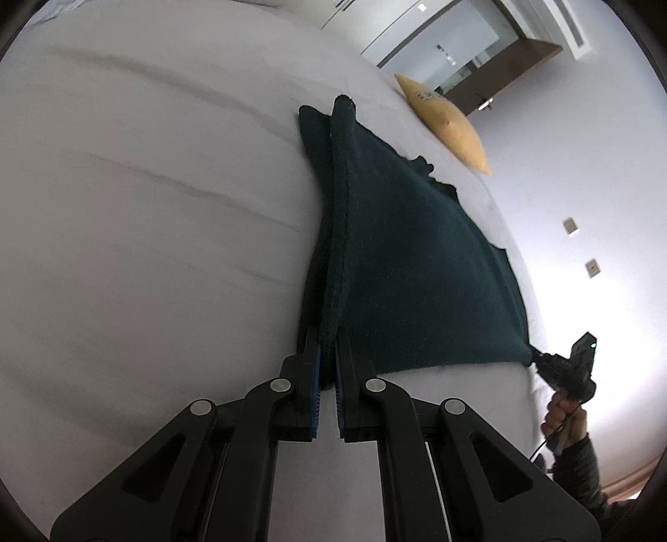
Could you tell me how far apart the white bed sheet at pixel (146, 209) and point (367, 309) really are? Round it. Tell me briefly. About 14 centimetres apart.
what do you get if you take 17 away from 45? 45 minus 17 is 28.
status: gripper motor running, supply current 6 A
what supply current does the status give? the supply current is 6 A.
Less than 9 centimetres between the lens and point (398, 365)? no
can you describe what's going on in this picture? a black two-fingered gripper is over a bed with a pale sheet, holding an edge of a dark green cloth. on the right, a person's hand holds another black device at the cloth's far corner. a yellowish pillow, some cabinets and a pale wall are in the background.
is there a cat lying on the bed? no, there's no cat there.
What's the camera's distance to point (367, 309)? Round it. Answer in a sentence. Point (367, 309) sits about 16 centimetres away.
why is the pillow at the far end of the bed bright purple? it isn't purple, the pillow there is a yellowish-orange colour.
